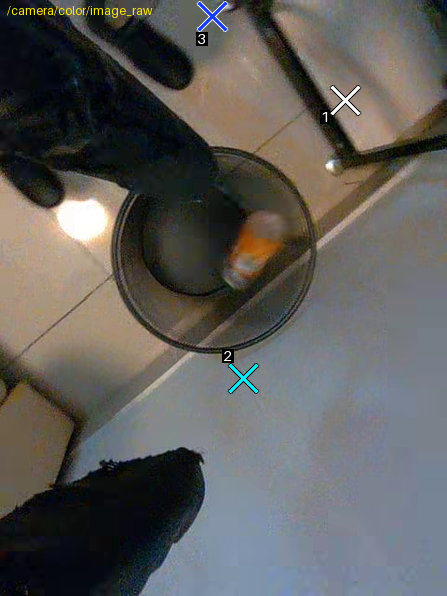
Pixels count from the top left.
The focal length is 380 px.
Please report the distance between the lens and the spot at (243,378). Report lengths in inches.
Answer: 18.7 inches
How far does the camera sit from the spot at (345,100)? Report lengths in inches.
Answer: 25.4 inches
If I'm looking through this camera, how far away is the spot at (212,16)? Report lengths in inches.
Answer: 24.4 inches
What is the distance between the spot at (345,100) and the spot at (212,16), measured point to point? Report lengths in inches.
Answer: 10.2 inches
